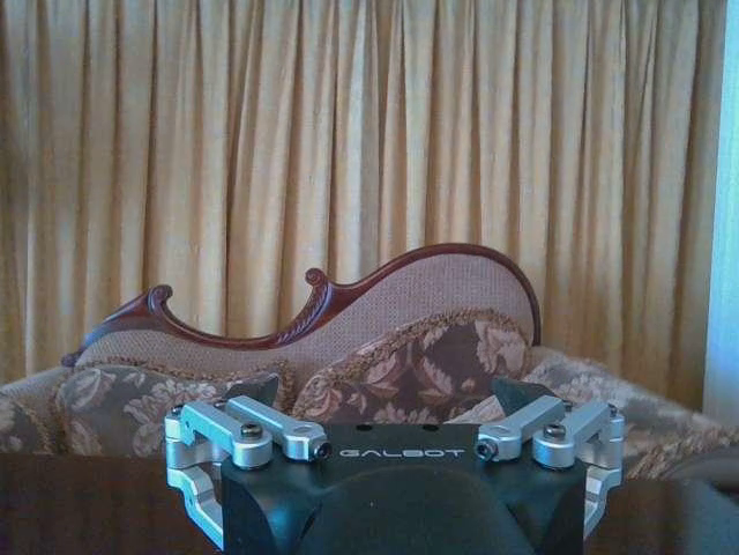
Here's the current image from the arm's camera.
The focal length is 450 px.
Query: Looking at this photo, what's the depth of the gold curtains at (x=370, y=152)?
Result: The depth at the gold curtains at (x=370, y=152) is 2.13 metres.
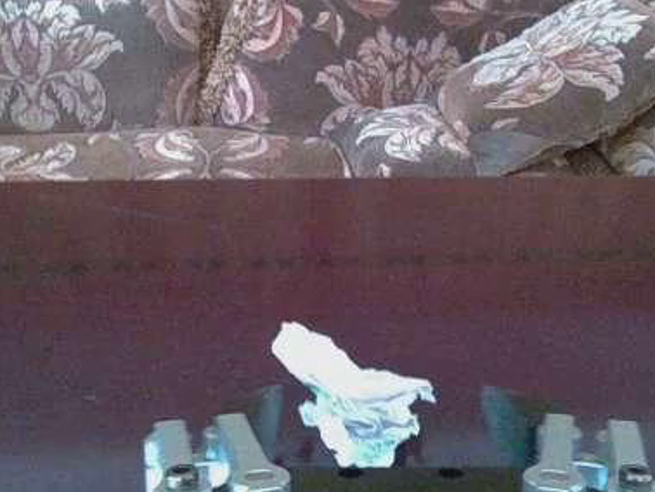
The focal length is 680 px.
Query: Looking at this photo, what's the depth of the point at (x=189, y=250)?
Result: The depth at the point at (x=189, y=250) is 0.31 metres.
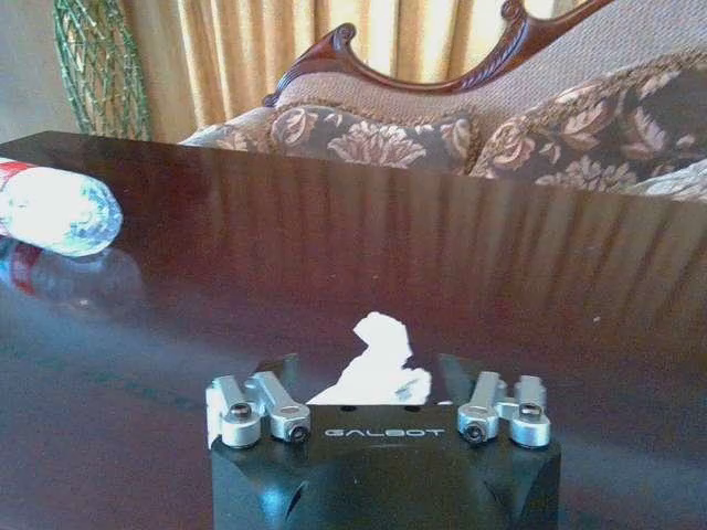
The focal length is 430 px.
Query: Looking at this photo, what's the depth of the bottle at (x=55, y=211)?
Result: The depth at the bottle at (x=55, y=211) is 0.32 metres.
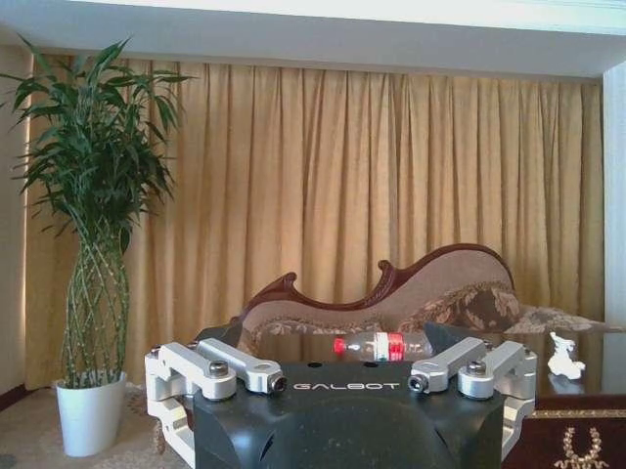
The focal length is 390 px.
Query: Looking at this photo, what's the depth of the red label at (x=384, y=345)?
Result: The depth at the red label at (x=384, y=345) is 0.82 metres.
